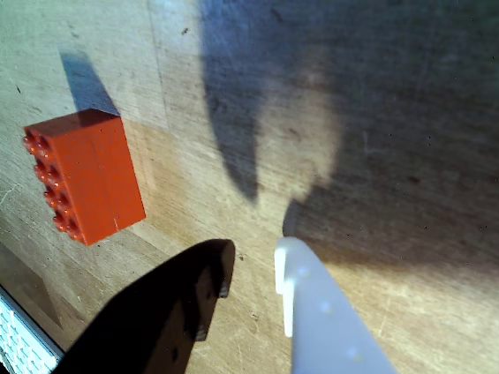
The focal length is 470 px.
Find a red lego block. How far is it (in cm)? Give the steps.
Pixel: (84, 177)
Opposite edges: (67, 115), (107, 236)
Size in pixels = √((107 - 67)² + (236 - 115)²) = 127 px
Actual size ≈ 4.2 cm
Depth = focal length × actual size / size in pixels = 470 × 4.2 / 127 = 15.5 cm
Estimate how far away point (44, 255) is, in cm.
29.2
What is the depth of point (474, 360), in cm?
10.2
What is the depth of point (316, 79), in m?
0.094
